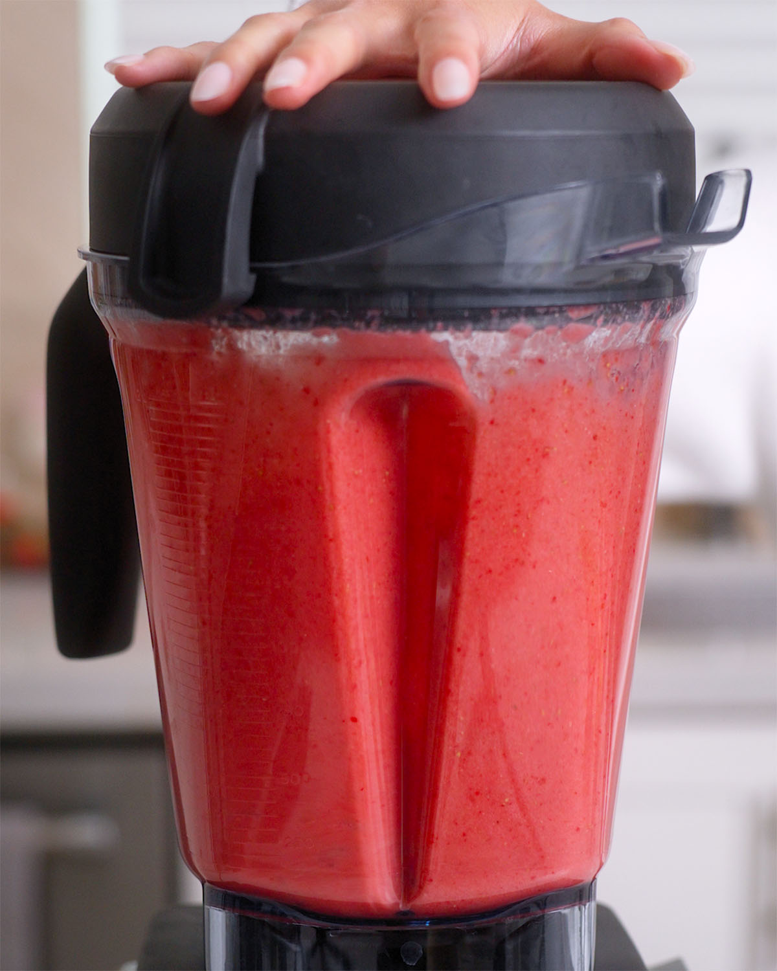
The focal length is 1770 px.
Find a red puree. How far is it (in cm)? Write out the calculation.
Position in the image: (397, 599)
Edges: (382, 910), (407, 332)
Span in the image = √((407 − 382)² + (910 − 332)²) = 579 px
Physical span ≈ 16.9 cm
Distance from the camera = focal length × physical span / span in the image = 1770 × 16.9 / 579 = 51.7 cm
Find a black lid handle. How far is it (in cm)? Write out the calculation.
Position in the image: (199, 211)
Edges: (174, 316), (250, 85)
Span in the image = √((250 − 174)² + (316 − 85)²) = 243 px
Physical span ≈ 6.5 cm
Distance from the camera = focal length × physical span / span in the image = 1770 × 6.5 / 243 = 47.3 cm
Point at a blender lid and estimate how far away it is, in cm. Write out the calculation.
Position in the image: (402, 197)
Edges: (91, 197), (742, 197)
Span in the image = 742 − 91 = 651 px
Physical span ≈ 17.4 cm
Distance from the camera = focal length × physical span / span in the image = 1770 × 17.4 / 651 = 47.3 cm
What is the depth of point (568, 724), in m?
0.530
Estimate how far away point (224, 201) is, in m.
0.467
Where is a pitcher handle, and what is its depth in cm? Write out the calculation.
Position in the image: (89, 485)
Edges: (78, 279), (98, 654)
Span in the image = √((98 − 78)² + (654 − 279)²) = 376 px
Physical span ≈ 12.5 cm
Distance from the camera = focal length × physical span / span in the image = 1770 × 12.5 / 376 = 58.8 cm
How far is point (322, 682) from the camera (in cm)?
51.4
